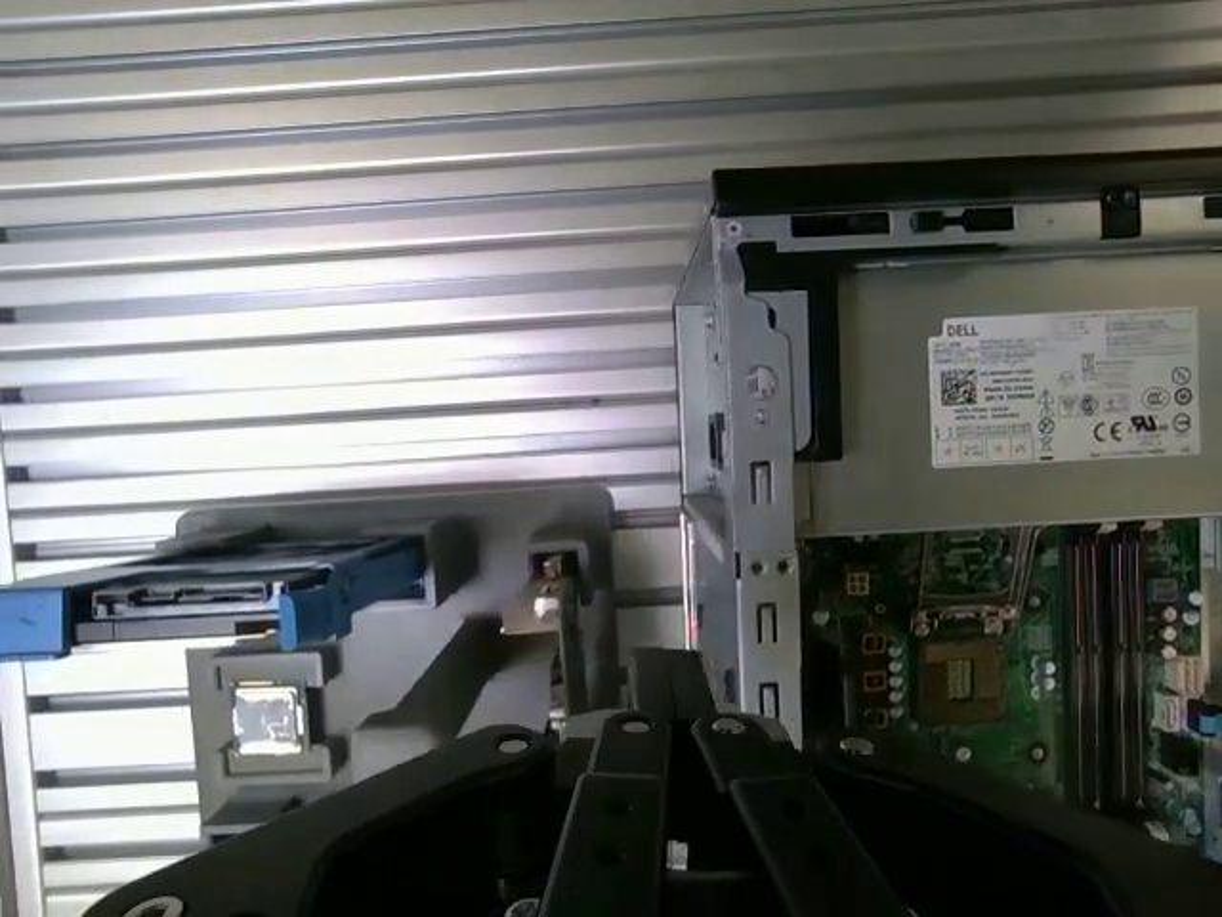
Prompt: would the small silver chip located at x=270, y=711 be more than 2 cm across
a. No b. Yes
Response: b.

